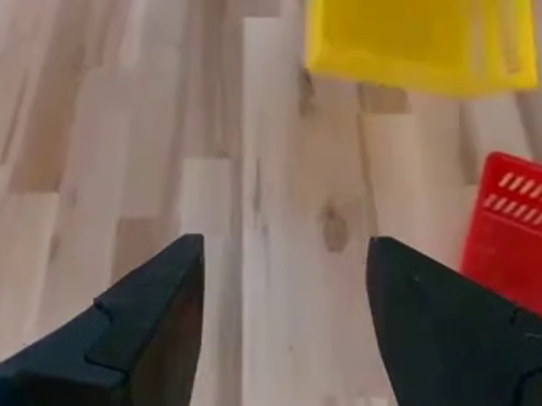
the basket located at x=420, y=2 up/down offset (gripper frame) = 0.031 meters up.
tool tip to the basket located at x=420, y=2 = 0.364 meters.
